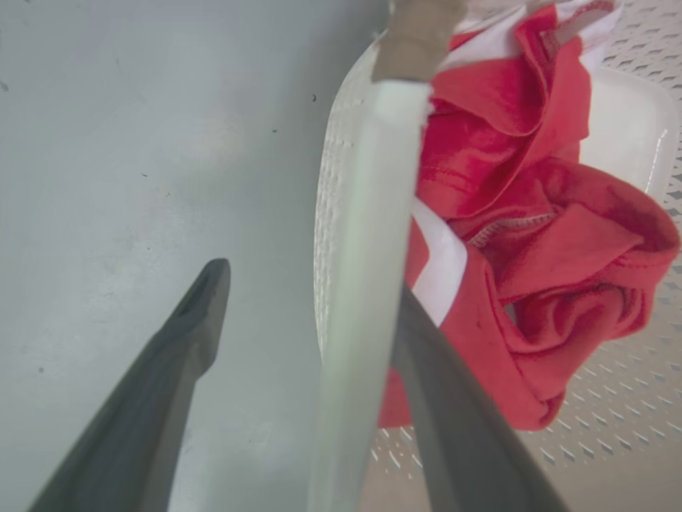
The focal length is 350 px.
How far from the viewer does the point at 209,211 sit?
0.727 feet

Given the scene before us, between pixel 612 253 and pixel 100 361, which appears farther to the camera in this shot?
pixel 100 361

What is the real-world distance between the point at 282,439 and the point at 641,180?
0.35 meters

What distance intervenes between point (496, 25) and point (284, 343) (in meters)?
0.23

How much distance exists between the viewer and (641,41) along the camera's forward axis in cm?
17.9

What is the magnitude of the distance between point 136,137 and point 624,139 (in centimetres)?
33.9

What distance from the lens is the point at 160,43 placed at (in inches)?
7.47

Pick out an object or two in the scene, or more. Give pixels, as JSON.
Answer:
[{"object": "handle", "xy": [366, 212]}]

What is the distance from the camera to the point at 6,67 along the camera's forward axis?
7.03 inches

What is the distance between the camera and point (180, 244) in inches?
8.83

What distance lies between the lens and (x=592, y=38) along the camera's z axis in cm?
16.5

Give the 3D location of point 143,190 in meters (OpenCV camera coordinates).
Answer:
(-0.128, -0.043, 0.213)

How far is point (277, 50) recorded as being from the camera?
0.642ft

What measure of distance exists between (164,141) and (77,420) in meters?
0.22

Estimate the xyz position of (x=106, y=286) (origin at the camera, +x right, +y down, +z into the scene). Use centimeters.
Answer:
(-15.9, 2.1, 22.1)

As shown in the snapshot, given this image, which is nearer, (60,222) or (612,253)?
(612,253)

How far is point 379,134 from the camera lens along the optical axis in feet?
0.24
